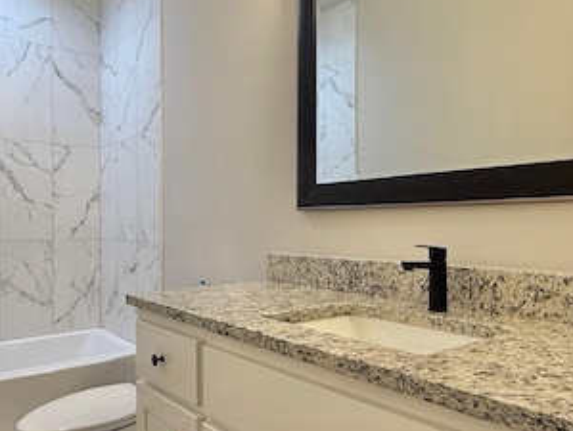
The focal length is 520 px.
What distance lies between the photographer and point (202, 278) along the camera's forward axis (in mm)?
2249

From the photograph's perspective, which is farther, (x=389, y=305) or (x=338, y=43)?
(x=338, y=43)

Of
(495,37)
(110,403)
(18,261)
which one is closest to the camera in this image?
(495,37)

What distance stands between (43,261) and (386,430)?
2812mm

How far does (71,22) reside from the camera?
319cm

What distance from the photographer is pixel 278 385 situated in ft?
3.07

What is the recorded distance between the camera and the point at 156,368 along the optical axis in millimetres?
1364

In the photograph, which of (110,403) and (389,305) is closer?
(389,305)

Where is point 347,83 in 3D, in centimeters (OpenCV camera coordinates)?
(19, -40, 159)

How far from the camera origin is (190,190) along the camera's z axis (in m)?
2.33

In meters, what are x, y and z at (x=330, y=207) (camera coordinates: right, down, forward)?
(0.14, -0.02, 1.60)

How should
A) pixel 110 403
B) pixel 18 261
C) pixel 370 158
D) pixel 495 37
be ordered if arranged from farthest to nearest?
pixel 18 261
pixel 110 403
pixel 370 158
pixel 495 37

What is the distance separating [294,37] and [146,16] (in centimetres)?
129

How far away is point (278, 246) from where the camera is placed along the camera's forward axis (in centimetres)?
182

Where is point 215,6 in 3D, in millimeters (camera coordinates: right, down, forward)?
(-290, -854, 2176)

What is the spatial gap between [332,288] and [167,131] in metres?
1.35

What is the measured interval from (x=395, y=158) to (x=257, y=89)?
2.30 feet

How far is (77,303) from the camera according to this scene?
3.19 m

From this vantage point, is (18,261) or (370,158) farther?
(18,261)

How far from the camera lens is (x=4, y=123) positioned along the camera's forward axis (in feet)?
9.68

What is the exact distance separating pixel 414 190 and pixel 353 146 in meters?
0.28

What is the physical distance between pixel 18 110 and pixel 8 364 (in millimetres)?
1424

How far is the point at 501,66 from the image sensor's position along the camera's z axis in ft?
4.04
